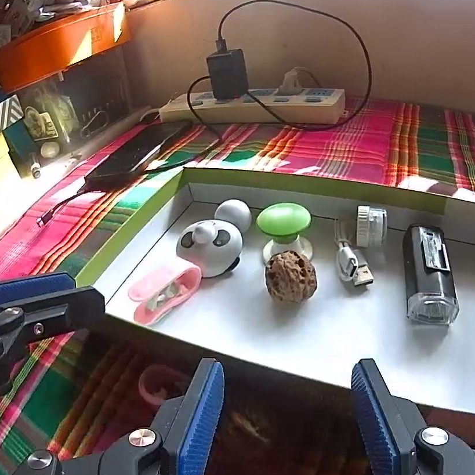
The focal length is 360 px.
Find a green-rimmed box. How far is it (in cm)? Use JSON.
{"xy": [459, 370], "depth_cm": 16.5}
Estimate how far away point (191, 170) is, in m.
0.272
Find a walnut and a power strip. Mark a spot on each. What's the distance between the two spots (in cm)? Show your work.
Walnut: at (291, 280), depth ≈ 18.9 cm
Power strip: at (314, 105), depth ≈ 38.6 cm
Difference across the image ≈ 20.8 cm
Depth difference = 38.6 - 18.9 = 19.7 cm
Straight-line distance = sqrt(difference across the image^2 + depth difference^2) = sqrt(20.8^2 + 19.7^2) = 28.6 cm
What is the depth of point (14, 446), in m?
0.151
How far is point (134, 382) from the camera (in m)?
0.181
